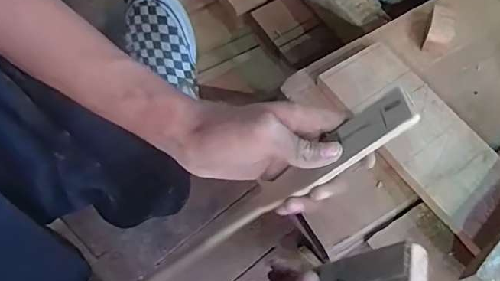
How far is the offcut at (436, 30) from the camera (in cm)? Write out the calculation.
Endpoints: (447, 6), (434, 51)
Real size ≈ 5.4 cm
Size in pixels = √((447 − 434)² + (51 − 6)²) = 47 px
Focal length ≈ 450 px
Distance from the camera = focal length × real size / size in pixels = 450 × 5.4 / 47 = 51.7 cm
